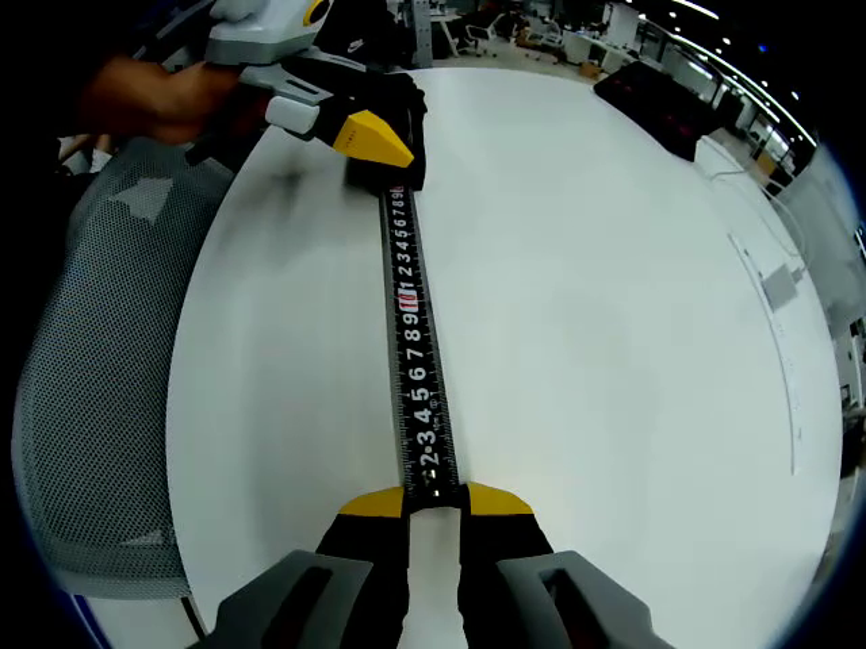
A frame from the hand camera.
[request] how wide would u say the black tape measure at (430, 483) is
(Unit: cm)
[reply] 2.2 cm
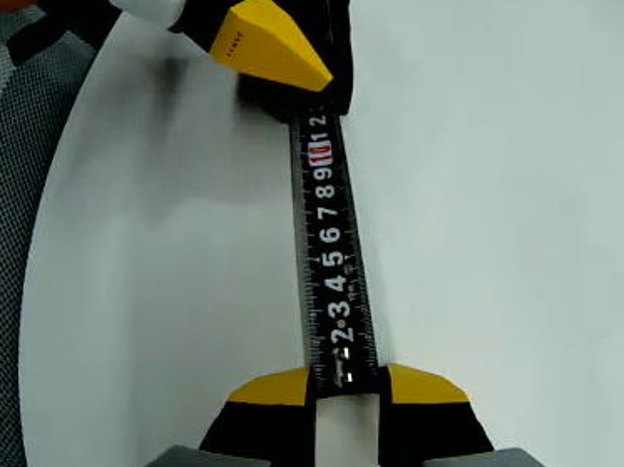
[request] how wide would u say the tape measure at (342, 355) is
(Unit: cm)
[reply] 2.1 cm
